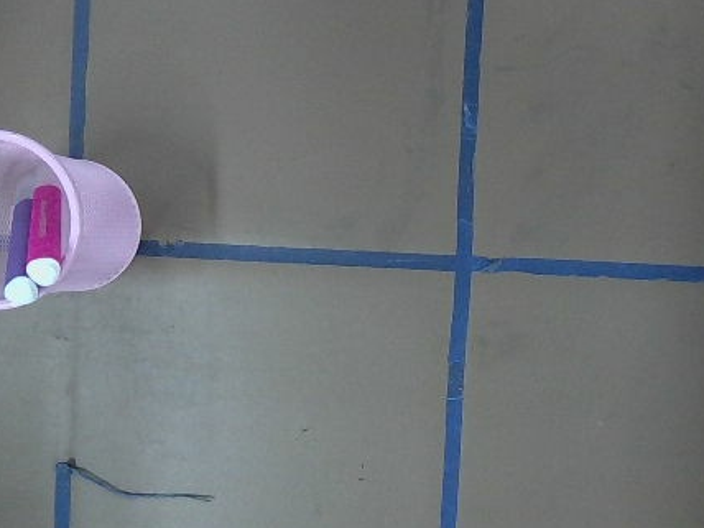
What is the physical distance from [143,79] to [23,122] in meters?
0.080

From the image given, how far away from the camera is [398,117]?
46.9 cm

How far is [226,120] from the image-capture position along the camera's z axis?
47.7cm

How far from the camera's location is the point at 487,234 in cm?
46.6

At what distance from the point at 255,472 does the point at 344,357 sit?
3.65 inches

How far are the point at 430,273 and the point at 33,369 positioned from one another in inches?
10.15

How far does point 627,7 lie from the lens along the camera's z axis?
0.455 meters

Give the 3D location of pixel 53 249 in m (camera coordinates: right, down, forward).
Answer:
(-0.148, -0.007, 0.388)

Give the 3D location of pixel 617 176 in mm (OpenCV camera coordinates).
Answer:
(163, -53, 459)

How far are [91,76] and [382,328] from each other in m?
0.239

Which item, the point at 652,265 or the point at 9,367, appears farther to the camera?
the point at 9,367

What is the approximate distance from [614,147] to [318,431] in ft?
0.835

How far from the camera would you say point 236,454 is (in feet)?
1.585

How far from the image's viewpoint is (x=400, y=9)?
0.467 m

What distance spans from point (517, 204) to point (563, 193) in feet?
0.095

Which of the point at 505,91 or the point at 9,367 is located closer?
the point at 505,91

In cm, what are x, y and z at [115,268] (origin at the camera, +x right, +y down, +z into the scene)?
(-13.8, 0.3, 45.3)

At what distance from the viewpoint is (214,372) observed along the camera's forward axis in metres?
0.483

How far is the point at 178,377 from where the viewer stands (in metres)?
0.485

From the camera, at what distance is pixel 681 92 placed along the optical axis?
17.87 inches
